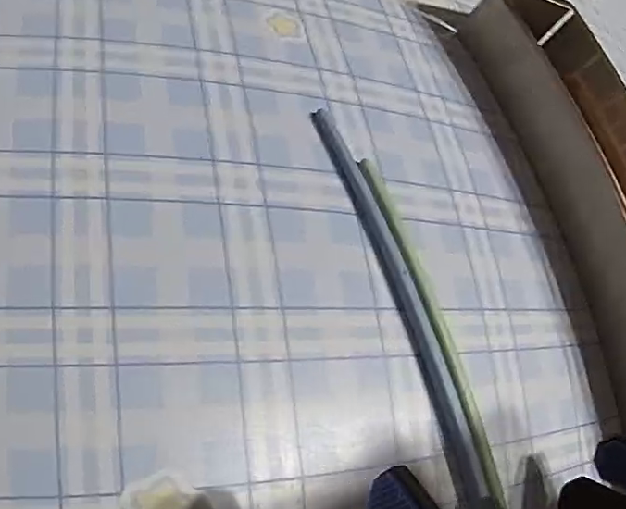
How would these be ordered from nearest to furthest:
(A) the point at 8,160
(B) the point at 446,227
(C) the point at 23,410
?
(C) the point at 23,410, (A) the point at 8,160, (B) the point at 446,227

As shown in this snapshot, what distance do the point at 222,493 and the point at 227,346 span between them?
4.2 cm

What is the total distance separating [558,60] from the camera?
33.0 cm

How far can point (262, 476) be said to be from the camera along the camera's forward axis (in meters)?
0.150

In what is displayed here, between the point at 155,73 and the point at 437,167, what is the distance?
0.392 ft

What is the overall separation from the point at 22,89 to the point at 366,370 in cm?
14.3

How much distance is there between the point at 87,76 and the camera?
0.176m

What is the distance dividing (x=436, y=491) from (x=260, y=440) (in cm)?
6.7

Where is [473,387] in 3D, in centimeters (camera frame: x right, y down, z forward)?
(6.1, 4.6, 20.0)

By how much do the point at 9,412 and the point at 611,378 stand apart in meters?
0.256

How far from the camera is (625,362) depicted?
238mm

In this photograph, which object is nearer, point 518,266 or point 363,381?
point 363,381

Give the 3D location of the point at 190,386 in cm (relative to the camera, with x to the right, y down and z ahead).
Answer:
(-3.3, 3.6, 15.0)

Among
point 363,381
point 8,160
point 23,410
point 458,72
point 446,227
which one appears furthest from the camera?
point 458,72

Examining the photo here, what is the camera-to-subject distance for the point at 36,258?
0.471ft

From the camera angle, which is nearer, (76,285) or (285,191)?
(76,285)

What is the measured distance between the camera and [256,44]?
218 millimetres

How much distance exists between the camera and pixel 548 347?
22.9 cm

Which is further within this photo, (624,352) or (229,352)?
(624,352)

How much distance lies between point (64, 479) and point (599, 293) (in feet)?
0.786

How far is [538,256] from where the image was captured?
0.815ft

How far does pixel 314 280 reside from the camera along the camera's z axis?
18.3cm

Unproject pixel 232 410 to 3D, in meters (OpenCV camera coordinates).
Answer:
(-0.021, 0.043, 0.154)
